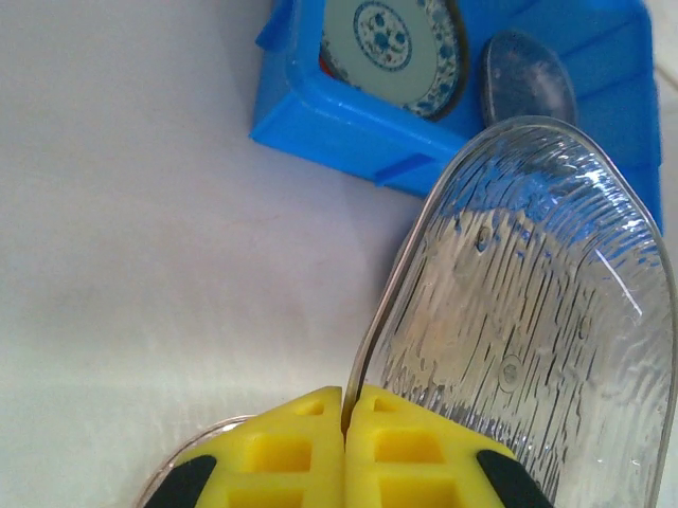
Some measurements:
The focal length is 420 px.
For this image, determine the depth of the point at x=450, y=443. Answer in a sentence.
Relative to the camera, the point at x=450, y=443 sits at a depth of 6.7 cm.
Give the depth of the point at x=114, y=66 relative to the camera. Answer in a sentence.
The z-distance from the camera to the point at x=114, y=66 is 22.8 cm.
In terms of distance from the camera, by what margin does the point at x=511, y=48 exceed the point at x=357, y=269? Answer in a sentence.
The front-to-back separation from the point at x=357, y=269 back to the point at x=511, y=48 is 9.2 cm.
Would the point at x=338, y=421 be more than 3 cm from the camera in this shot? Reply YES or NO.
YES
Depth check: which is nearer the camera, the point at x=340, y=381 or the point at x=160, y=368? Answer in a sentence.
Comparing the point at x=340, y=381 and the point at x=160, y=368, the smaller distance from the camera belongs to the point at x=160, y=368.
